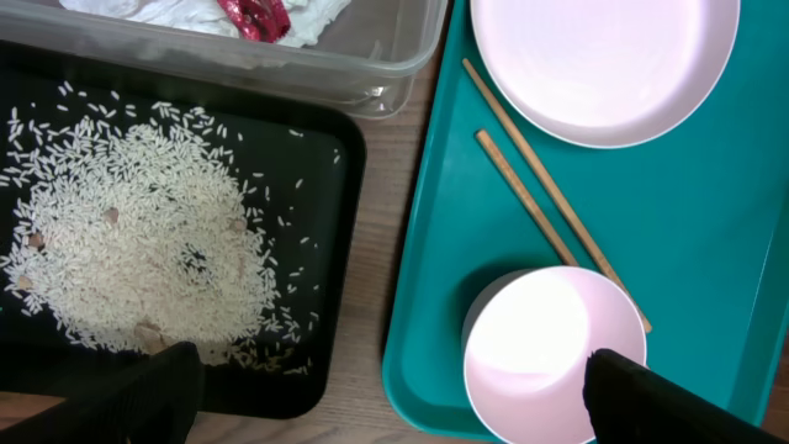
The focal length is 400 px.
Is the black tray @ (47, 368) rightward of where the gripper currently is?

No

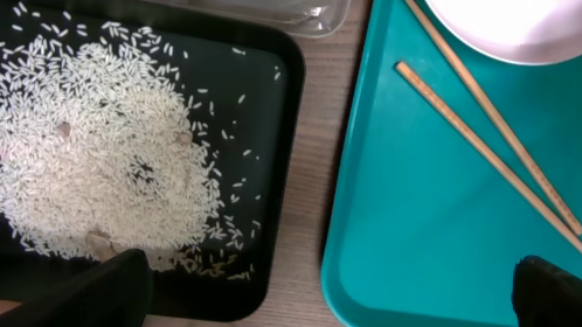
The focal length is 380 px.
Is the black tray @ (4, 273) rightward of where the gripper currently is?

No

